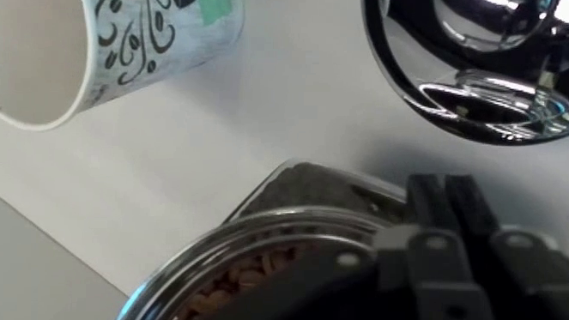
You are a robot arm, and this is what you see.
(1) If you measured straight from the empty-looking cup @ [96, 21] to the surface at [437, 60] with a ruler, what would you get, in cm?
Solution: Around 14.1 cm.
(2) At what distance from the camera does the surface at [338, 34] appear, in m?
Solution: Around 0.313 m.
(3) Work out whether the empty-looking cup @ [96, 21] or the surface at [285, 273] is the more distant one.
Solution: The empty-looking cup @ [96, 21].
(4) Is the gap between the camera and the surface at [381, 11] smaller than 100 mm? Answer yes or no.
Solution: No.
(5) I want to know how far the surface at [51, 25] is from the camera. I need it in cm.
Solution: Around 30.1 cm.
